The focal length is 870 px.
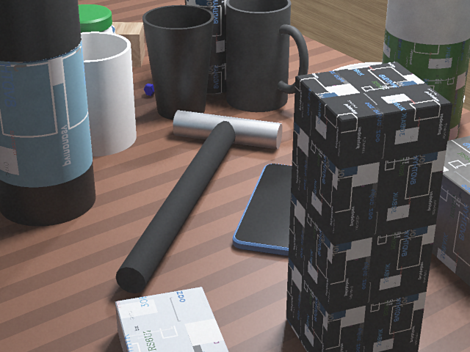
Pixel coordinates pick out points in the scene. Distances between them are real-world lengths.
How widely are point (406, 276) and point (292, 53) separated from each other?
584 mm

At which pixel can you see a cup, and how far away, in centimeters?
[179, 56], 90.0 centimeters

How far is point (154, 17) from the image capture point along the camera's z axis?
936 mm

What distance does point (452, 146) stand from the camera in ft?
2.39

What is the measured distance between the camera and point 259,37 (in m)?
0.92

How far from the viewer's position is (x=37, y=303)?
2.195ft

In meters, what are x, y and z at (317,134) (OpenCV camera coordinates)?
(0.051, -0.026, 0.536)

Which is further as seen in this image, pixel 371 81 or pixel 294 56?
pixel 294 56

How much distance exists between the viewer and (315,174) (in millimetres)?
550

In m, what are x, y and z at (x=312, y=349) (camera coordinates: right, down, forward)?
(0.054, 0.122, 0.609)

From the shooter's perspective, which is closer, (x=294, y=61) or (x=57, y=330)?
(x=57, y=330)

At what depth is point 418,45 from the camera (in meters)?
0.74

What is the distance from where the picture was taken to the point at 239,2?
0.96 m

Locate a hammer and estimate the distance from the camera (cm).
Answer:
(191, 186), 77.6 cm

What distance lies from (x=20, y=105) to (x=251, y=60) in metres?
0.31

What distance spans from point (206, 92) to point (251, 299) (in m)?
0.34

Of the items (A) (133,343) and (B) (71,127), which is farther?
(B) (71,127)

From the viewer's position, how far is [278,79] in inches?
37.49

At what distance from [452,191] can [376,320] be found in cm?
14.9
